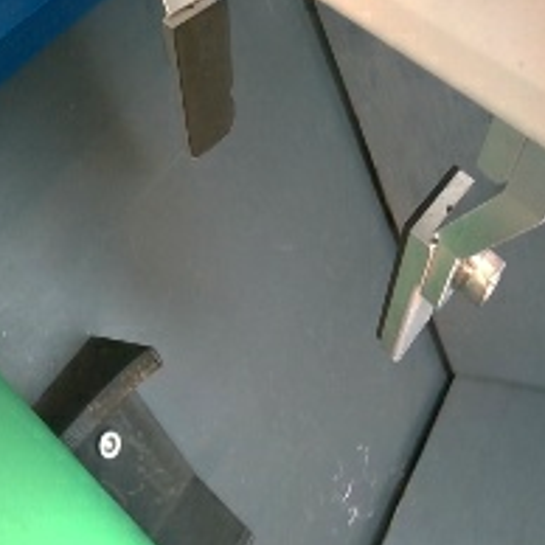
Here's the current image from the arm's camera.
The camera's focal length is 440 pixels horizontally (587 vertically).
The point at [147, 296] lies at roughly 0.227 m from the camera.
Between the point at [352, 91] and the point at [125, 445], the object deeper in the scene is the point at [352, 91].
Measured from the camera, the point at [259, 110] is 0.275 m away.
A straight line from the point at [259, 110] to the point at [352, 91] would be 0.076 m long.
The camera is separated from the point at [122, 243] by 0.220 m.
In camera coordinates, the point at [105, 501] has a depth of 0.143 m.
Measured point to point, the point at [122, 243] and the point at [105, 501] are 0.105 m apart.
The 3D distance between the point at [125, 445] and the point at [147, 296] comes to 0.057 m.
